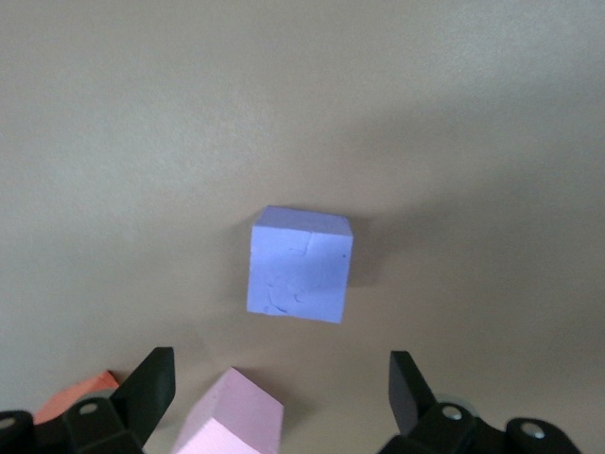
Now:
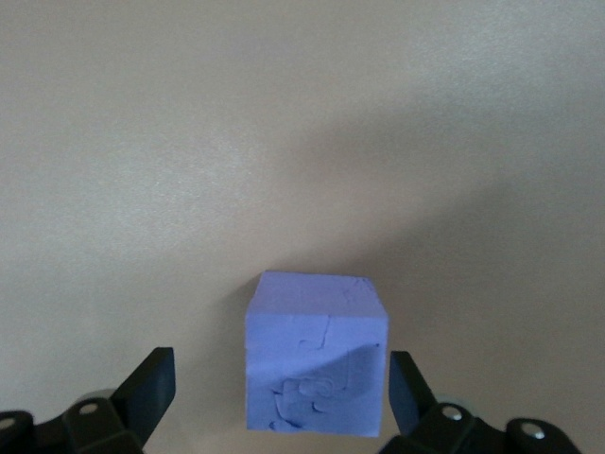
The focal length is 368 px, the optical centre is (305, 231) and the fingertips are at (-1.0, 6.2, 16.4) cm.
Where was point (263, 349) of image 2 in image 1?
[262, 252]
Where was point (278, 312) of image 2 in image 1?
[274, 227]
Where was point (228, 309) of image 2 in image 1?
[236, 234]
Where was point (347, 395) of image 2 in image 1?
[320, 291]
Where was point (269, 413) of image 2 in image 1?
[264, 300]
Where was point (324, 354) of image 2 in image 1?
[306, 260]
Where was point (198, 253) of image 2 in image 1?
[216, 188]
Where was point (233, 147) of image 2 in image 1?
[249, 106]
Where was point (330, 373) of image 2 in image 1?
[309, 274]
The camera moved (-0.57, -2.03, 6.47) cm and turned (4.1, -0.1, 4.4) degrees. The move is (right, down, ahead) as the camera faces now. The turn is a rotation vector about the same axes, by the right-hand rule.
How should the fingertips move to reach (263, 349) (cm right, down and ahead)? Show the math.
Same point in image 1: (262, 252)
Lens distortion: small
With the camera's turn undone = (262, 252) rotated by (-4.1, 0.1, -4.4) degrees = (265, 282)
Shift in y = 282 − 349 = -67 px
Pixels from centre = 282 − 231 = 51 px
Depth = (focal length × move down − pixels from centre × move ahead) / shift = (368 × (-2.03) − 51 × 6.47) / (-67) = (-747.04 − 329.97) / (-67) = -1077.01 / (-67) = 16.1 cm
Right of the camera = (x − centre x) × depth / focal length = (263 − 305) × 16.1 / 368 = -1.8 cm
Down from the camera = (y − centre y) × depth / focal length = (349 − 231) × 16.1 / 368 = 5.2 cm
Offset = (right, down, depth) − fingertips = (-1.8, 5.2, 16.1) − (-1.0, 6.2, 16.4) = (-0.8, -1.0, -0.3) cm
Between the fingers? maybe
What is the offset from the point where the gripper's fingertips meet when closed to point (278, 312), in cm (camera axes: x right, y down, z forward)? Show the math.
Same point in image 1: (274, 227)
Lens distortion: small
With the camera's turn undone = (274, 227) rotated by (-4.1, 0.1, -4.4) degrees = (275, 256)
Shift in y = 256 − 312 = -56 px
Pixels from centre = 256 − 231 = 25 px
Depth = (focal length × move down − pixels from centre × move ahead) / shift = (368 × (-2.03) − 25 × 6.47) / (-56) = (-747.04 − 161.75) / (-56) = -908.79 / (-56) = 16.2 cm
Right of the camera = (x − centre x) × depth / focal length = (278 − 305) × 16.2 / 368 = -1.2 cm
Down from the camera = (y − centre y) × depth / focal length = (312 − 231) × 16.2 / 368 = 3.6 cm
Offset = (right, down, depth) − fingertips = (-1.2, 3.6, 16.2) − (-1.0, 6.2, 16.4) = (-0.2, -2.6, -0.2) cm
Between the fingers? no
